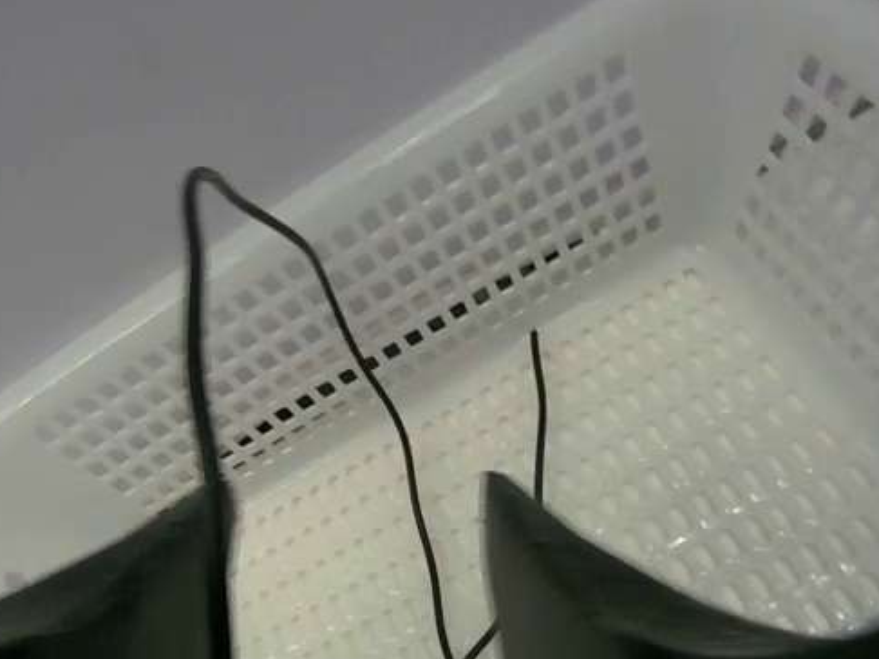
Must the jaws be moved left so they line up with the white basket near x=697, y=185? Return a boolean.
Answer: false
What's the forward offset of the white basket near x=697, y=185 from the fingertips along the tool axis?
Answer: about 15.2 cm
